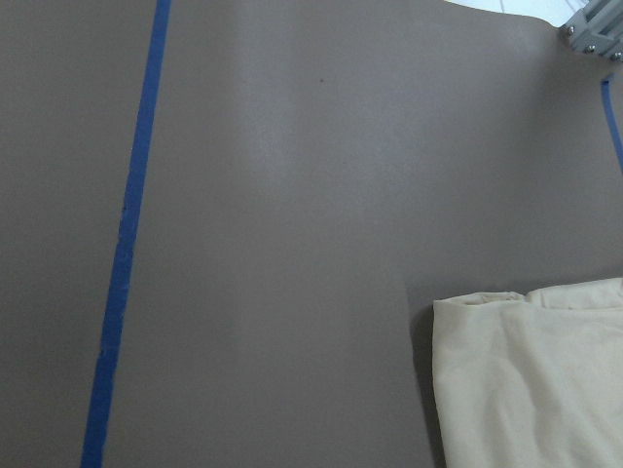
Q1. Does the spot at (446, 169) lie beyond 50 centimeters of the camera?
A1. Nope

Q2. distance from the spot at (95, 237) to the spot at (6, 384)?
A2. About 8.5 centimeters

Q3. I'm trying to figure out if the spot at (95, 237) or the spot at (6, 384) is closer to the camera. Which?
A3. The spot at (6, 384)

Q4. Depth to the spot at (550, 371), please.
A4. About 30.2 centimeters

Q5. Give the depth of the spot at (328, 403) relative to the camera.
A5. About 25.9 centimeters

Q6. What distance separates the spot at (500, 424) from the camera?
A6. About 27.9 centimeters

